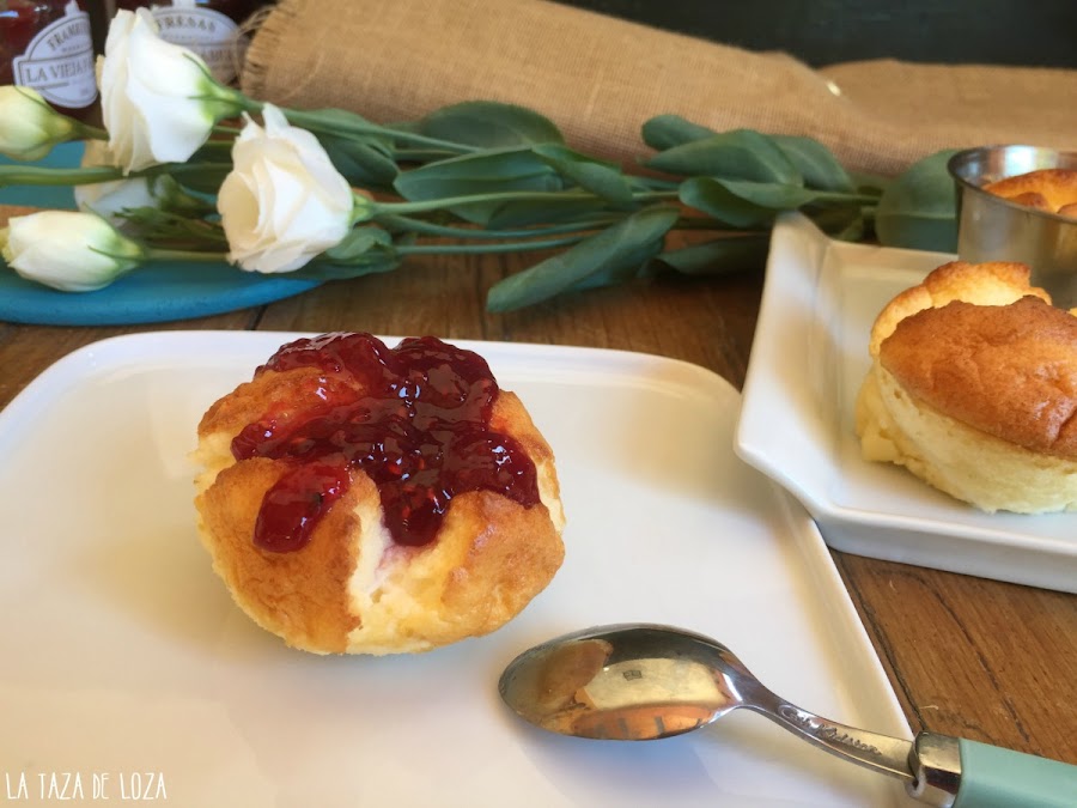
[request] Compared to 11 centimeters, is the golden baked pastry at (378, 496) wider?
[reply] No
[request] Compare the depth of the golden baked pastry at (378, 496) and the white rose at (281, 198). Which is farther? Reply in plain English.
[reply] Comparing the white rose at (281, 198) and the golden baked pastry at (378, 496), the more distant object is the white rose.
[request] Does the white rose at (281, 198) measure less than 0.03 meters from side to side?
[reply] No
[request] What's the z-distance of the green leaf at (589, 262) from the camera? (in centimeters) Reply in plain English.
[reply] Seen from the camera, the green leaf at (589, 262) lies at a depth of 44.9 centimeters.
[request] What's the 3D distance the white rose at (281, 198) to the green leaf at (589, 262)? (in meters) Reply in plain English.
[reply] The distance of the white rose at (281, 198) from the green leaf at (589, 262) is about 0.097 meters.
